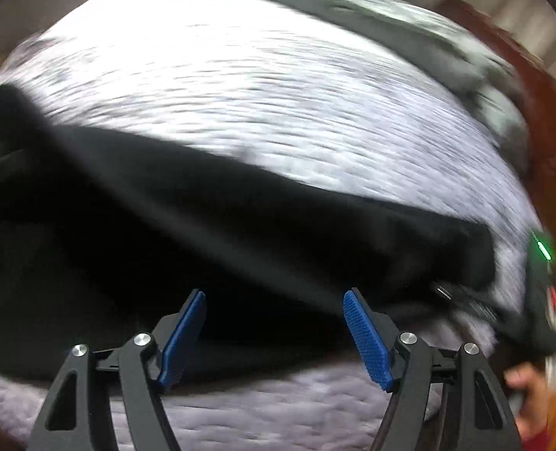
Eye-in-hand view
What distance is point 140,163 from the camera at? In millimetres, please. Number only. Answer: 168
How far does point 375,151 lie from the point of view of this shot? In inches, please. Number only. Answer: 11.0
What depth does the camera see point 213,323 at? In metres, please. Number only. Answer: 0.150
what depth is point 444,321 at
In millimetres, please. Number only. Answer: 213
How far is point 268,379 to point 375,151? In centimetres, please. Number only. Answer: 28.2
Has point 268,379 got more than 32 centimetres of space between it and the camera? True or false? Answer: false
